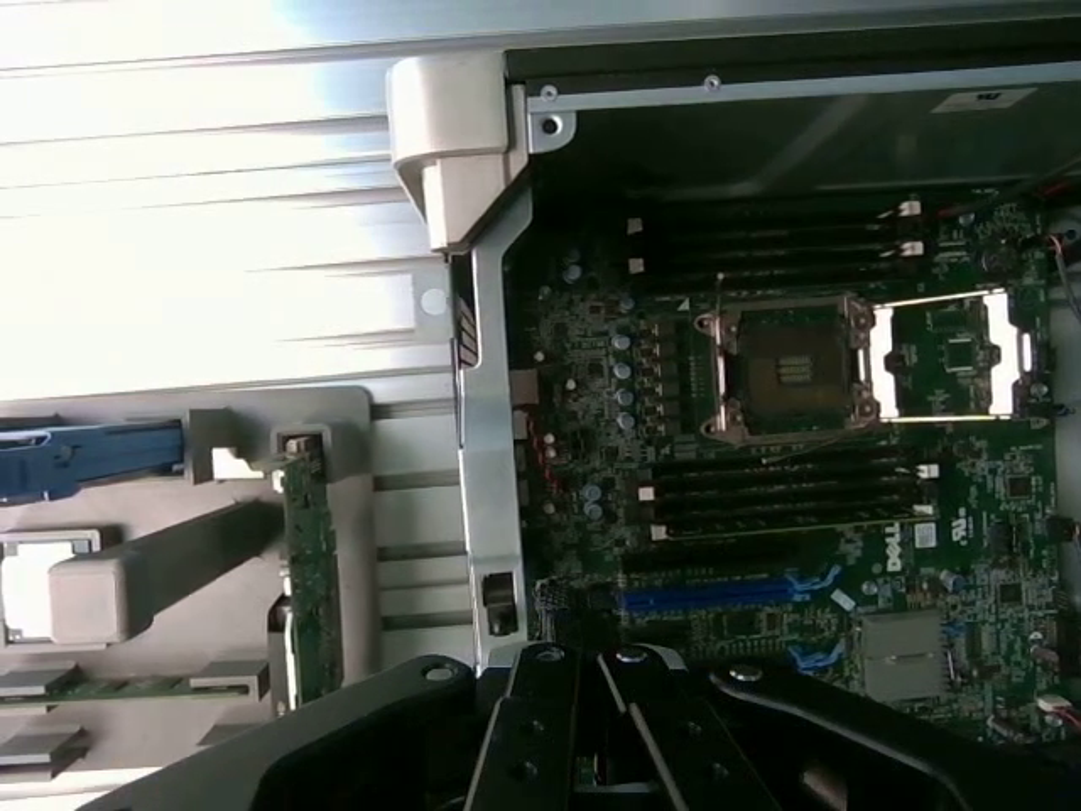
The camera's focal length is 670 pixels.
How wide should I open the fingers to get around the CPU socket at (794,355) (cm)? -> About 8.1 cm, judging by the image.
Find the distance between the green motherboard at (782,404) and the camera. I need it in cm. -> I'd say 35.2 cm.
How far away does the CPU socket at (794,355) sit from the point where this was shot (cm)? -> Approximately 35.2 cm.
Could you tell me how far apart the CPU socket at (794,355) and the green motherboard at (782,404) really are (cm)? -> I'd say 2.7 cm.
